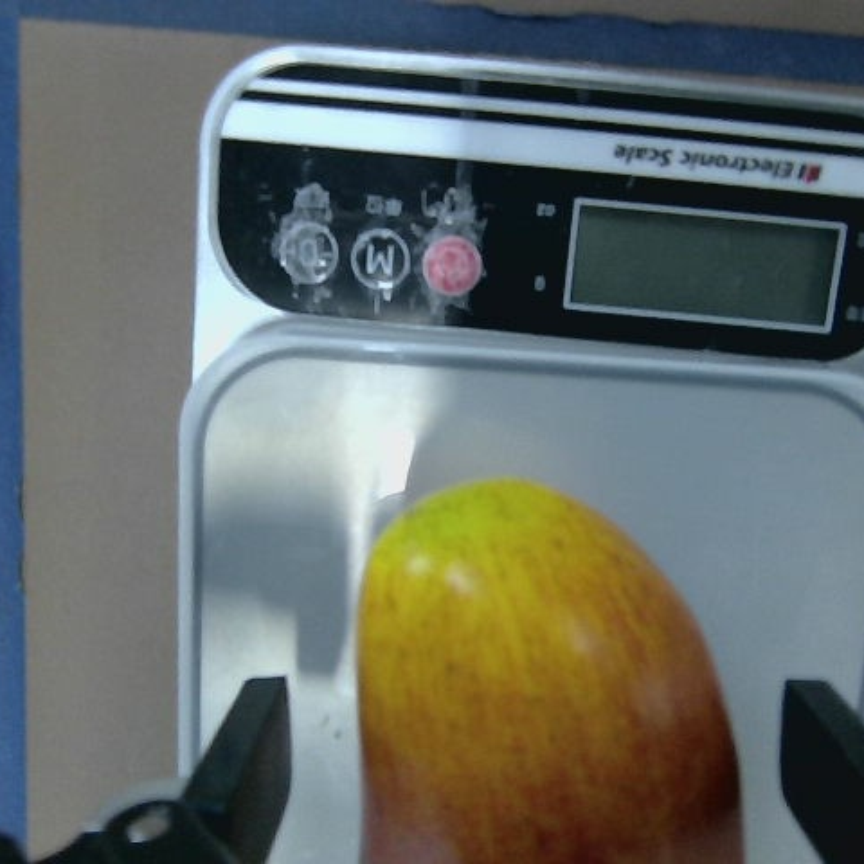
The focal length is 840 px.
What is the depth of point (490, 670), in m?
0.12
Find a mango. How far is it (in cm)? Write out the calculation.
Pixel: (544, 684)
Opposite edges: (359, 671), (713, 671)
Size in the image = 713 − 359 = 354 px
Physical size ≈ 5.3 cm
Distance from the camera = focal length × physical size ÷ size in the image = 840 × 5.3 ÷ 354 = 12.6 cm
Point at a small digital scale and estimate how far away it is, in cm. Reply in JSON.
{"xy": [769, 468], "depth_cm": 16.4}
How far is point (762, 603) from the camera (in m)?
0.17
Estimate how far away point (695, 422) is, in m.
0.16
